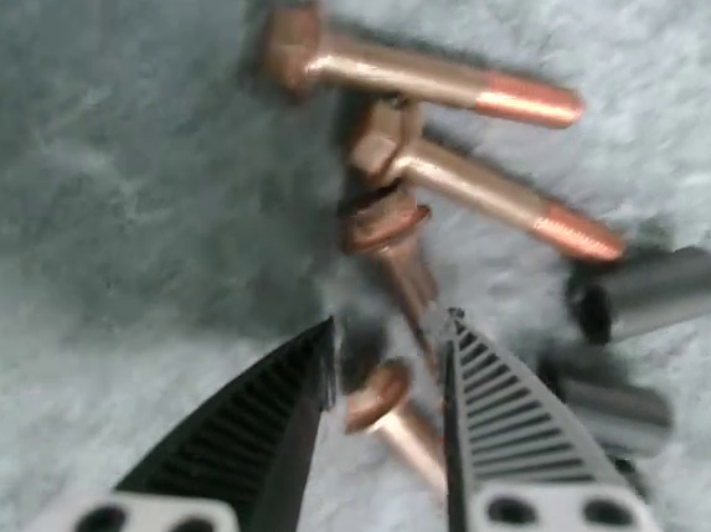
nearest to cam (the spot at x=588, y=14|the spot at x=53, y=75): spot at x=53, y=75
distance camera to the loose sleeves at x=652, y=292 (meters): 0.131
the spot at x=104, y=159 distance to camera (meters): 0.111
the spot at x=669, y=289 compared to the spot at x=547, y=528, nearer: spot at x=547, y=528
